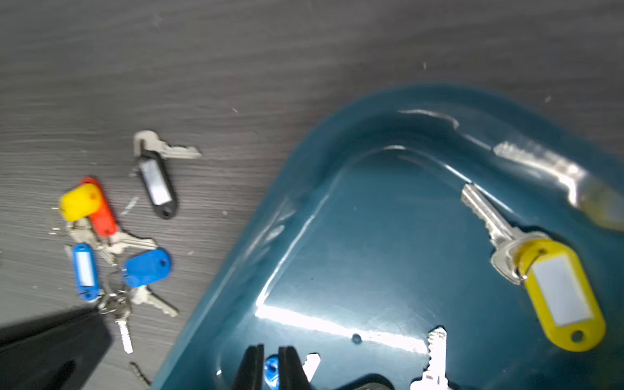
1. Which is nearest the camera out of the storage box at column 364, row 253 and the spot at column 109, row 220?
the storage box at column 364, row 253
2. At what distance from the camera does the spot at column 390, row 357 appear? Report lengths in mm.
172 mm
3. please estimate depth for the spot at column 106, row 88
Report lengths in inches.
7.4 in
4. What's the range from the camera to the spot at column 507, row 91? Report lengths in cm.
13.8 cm
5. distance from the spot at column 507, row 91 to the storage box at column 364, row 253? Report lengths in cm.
10.0 cm
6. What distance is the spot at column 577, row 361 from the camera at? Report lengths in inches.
5.8 in
